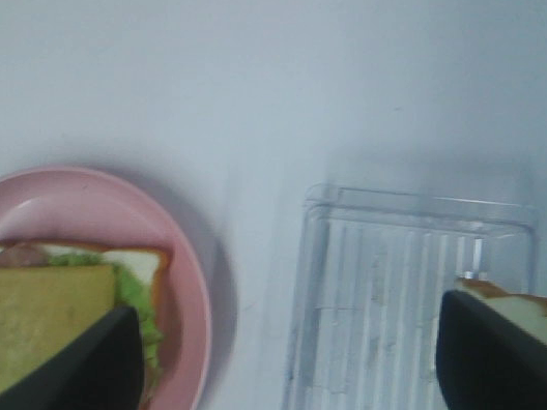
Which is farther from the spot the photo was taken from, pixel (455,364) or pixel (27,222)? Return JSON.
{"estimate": "pixel (27,222)"}
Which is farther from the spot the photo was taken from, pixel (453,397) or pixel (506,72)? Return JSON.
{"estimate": "pixel (506,72)"}
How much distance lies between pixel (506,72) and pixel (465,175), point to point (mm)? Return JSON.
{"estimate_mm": 74}
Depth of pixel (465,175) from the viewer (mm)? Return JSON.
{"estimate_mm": 344}
